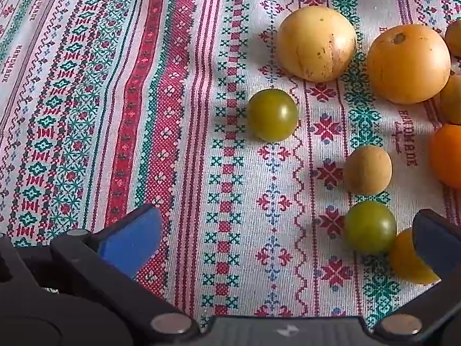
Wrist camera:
Can I get the width of the yellow round fruit at (314,41)?
Answer:
The yellow round fruit at (314,41): about 48 mm.
How wide is the green tomato at (271,109) from the gripper's point of view?
Answer:
roughly 28 mm
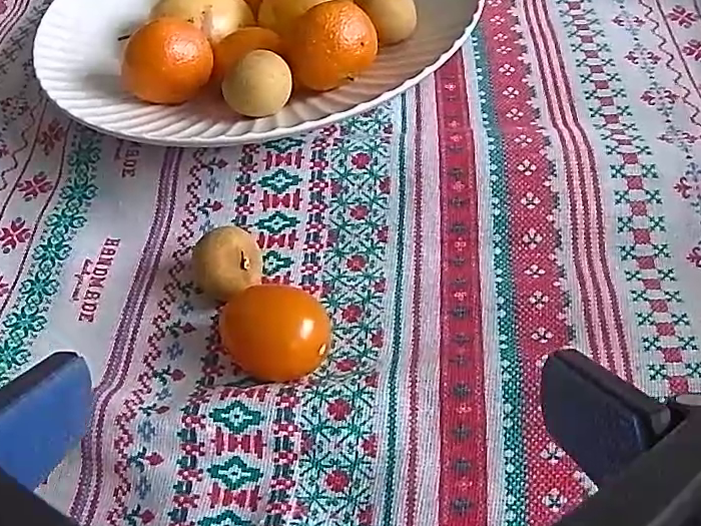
Can I get the width of the tomato at (273,326)?
Answer:
The tomato at (273,326): about 35 mm.
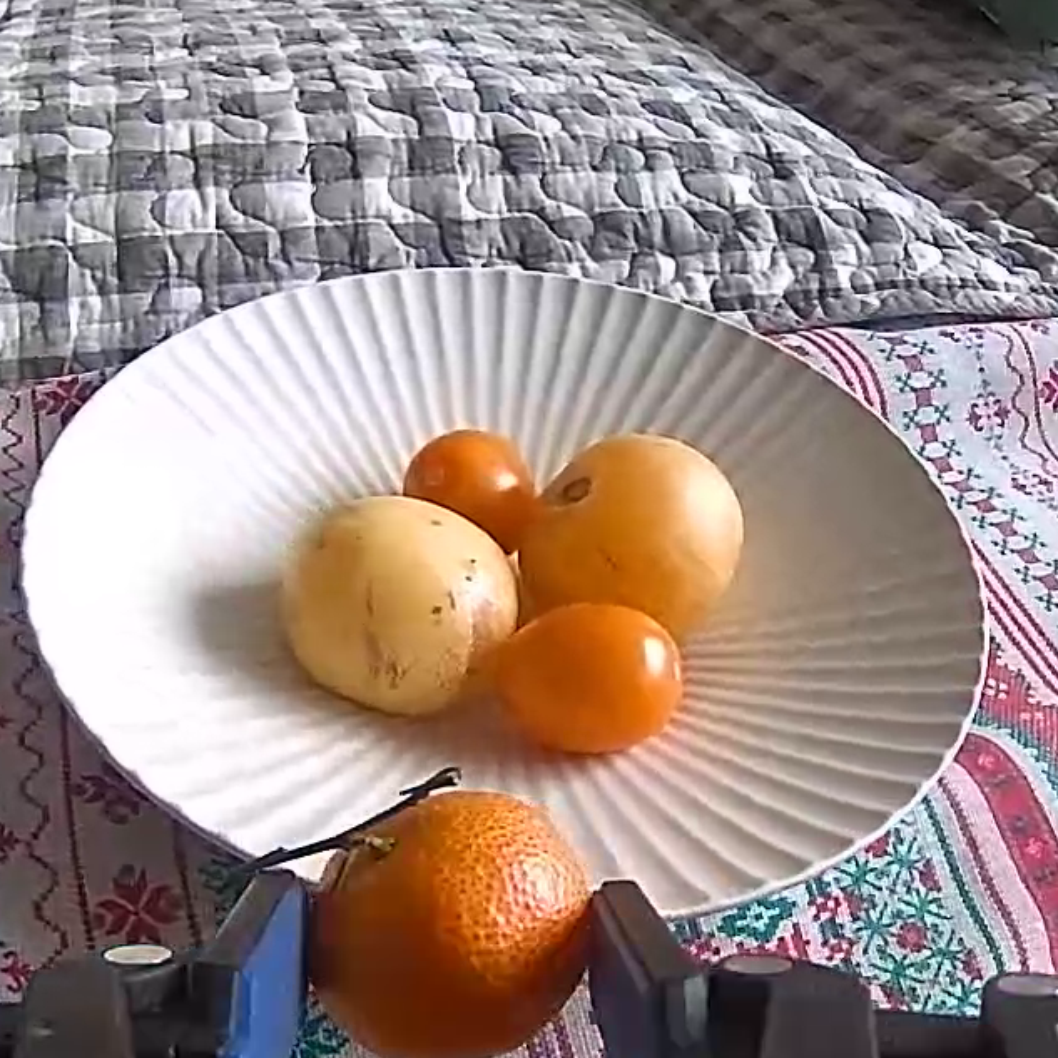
Can I get the width of the orange tomato-like fruit at (450,933)?
Answer:
The orange tomato-like fruit at (450,933): about 35 mm.
